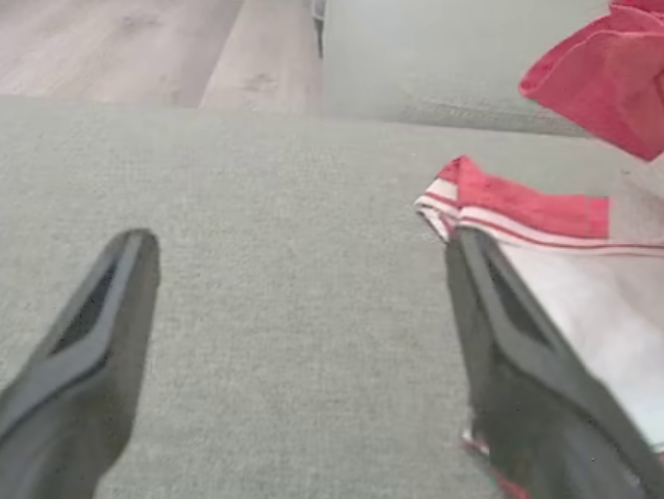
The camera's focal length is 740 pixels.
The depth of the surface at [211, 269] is 305mm.
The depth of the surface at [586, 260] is 310mm.
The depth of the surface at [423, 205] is 367mm.
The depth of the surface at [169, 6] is 2186mm.
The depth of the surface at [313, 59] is 1885mm.
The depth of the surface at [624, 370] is 260mm.
